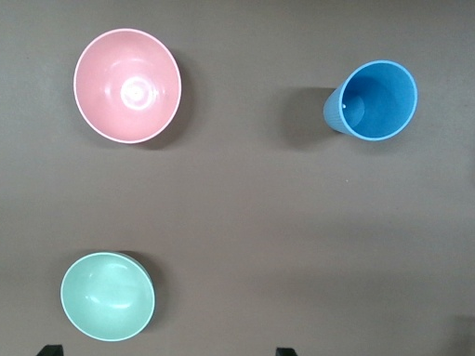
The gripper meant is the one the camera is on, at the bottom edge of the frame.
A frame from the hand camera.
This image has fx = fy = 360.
### In the eye-in-hand camera, how far vertically is the blue cup at [376, 100] from the gripper's approach line, in cm? Roughly is fine.
18 up

### How big is the sideways gap from the hand to the pink bowl at [127, 85], and which way, in cm? Roughly is fine.
8 to the left

### Right or left: which way to slide the gripper toward the blue cup at [376, 100]?
right

### How much more must the gripper move forward for its fingers to be level with the blue cup at [376, 100], in cm? Roughly is fine. Leave out the unit.
31

### Up or down, and how much, to bring the fingers in line with the pink bowl at [127, 85] in the wrist camera picture, in cm? Roughly is fine.
21 up

